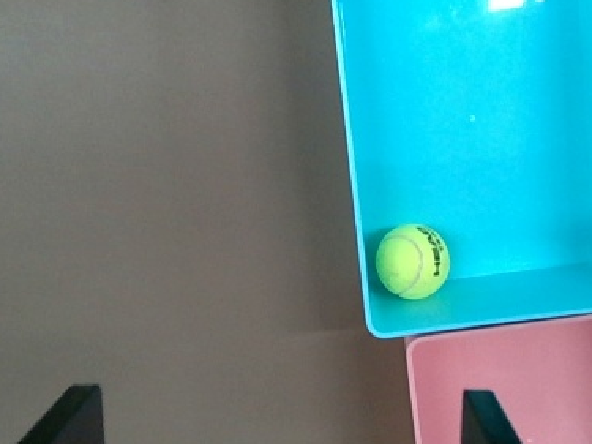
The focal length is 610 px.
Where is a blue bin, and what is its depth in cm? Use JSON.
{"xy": [493, 27], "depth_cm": 56.1}
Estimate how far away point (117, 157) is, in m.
0.567
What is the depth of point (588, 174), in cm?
57.5
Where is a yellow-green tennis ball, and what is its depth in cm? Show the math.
Pixel: (412, 256)
Edge pixels: (412, 225), (412, 299)
Size in pixels = 299 - 225 = 74 px
Real size ≈ 6.4 cm
Distance from the camera = focal length × real size / size in pixels = 610 × 6.4 / 74 = 52.8 cm
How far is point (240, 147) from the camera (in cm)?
56.8
